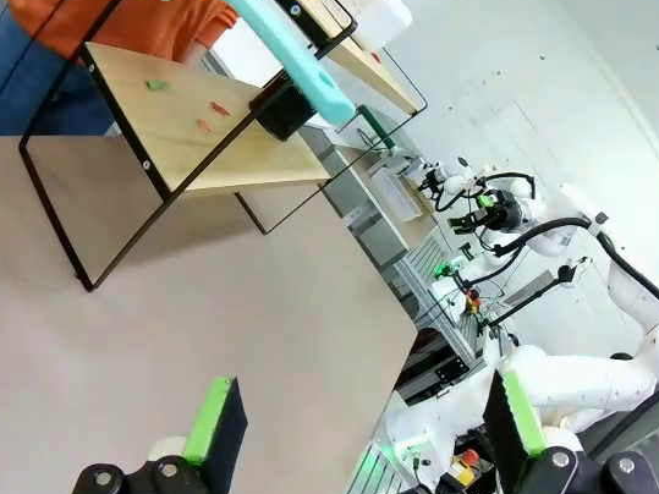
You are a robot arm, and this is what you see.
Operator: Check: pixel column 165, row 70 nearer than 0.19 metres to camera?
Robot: no
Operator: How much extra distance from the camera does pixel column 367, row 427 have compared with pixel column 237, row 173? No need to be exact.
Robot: 0.20 metres
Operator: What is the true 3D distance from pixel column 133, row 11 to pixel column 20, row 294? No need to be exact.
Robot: 0.47 metres
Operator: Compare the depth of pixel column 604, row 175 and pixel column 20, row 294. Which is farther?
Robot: pixel column 604, row 175
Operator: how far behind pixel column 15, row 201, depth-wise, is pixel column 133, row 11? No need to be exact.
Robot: 0.19 metres
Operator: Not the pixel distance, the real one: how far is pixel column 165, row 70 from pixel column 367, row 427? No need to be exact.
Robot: 0.60 metres
